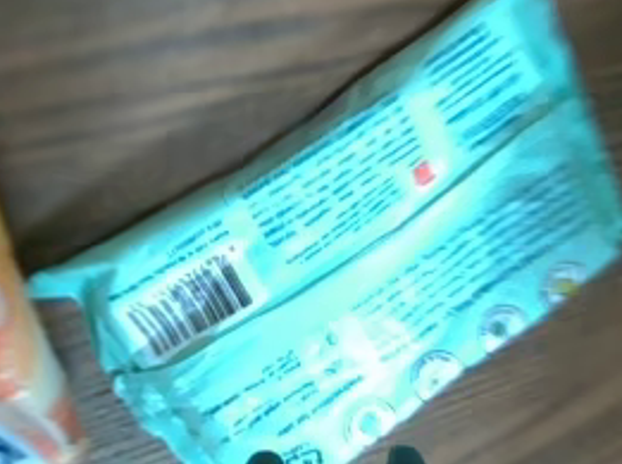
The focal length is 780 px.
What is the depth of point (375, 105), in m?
0.164
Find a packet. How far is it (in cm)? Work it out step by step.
Location: (337, 277)
Endpoints: (132, 409), (588, 115)
Apparent span = sqrt((588 - 132)^2 + (409 - 115)^2) = 543 px
True span ≈ 12.5 cm
Distance from the camera = focal length * true span / apparent span = 780 * 12.5 / 543 = 18.0 cm
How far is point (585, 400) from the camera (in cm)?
23.6
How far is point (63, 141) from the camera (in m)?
0.162
